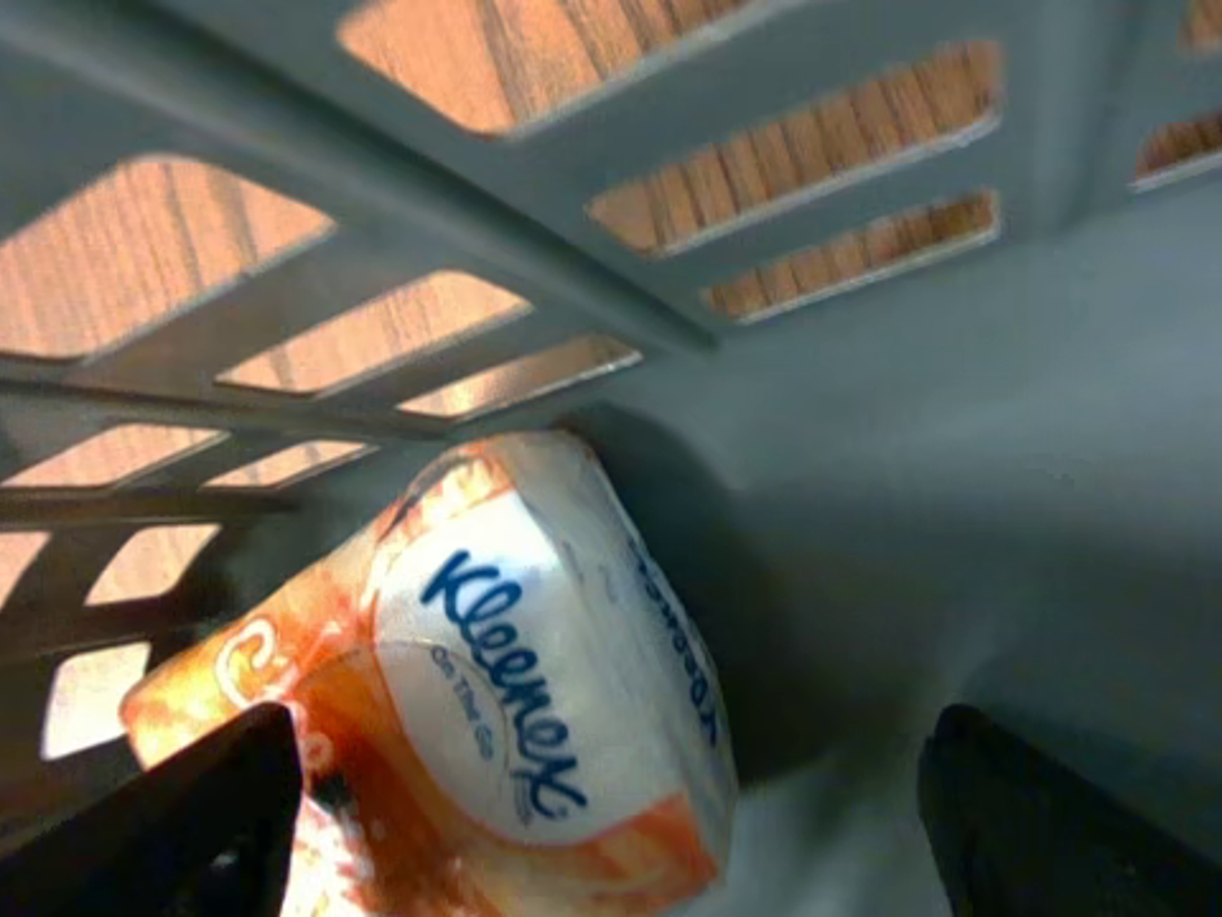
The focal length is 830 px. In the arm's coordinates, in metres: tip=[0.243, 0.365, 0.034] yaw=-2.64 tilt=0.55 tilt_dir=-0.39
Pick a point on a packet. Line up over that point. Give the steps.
Packet: at (479, 653)
Where the gripper would land: (604, 752)
Gap right in the picture ≈ -0.010 m
Gap up in the picture ≈ 0.013 m
Picture right, in the arm's axes = (cos(yaw), sin(yaw)) = (cos(-2.64), sin(-2.64)) = (-0.877, -0.481)
Picture up, in the arm's axes = (-sin(yaw), cos(yaw)) = (0.481, -0.877)
Move = gap right × picture right + gap up × picture up = -0.010 × (-0.877, -0.481) + 0.013 × (0.481, -0.877) = (0.015, -0.007) m
Target = tip + move = (0.243, 0.365) + (0.015, -0.007) = (0.258, 0.358) m
Distance to move = √(0.015² + (-0.007)²) = 0.017 m
Lined up already (within 0.02 m)? 0.017 < 0.02, so yes
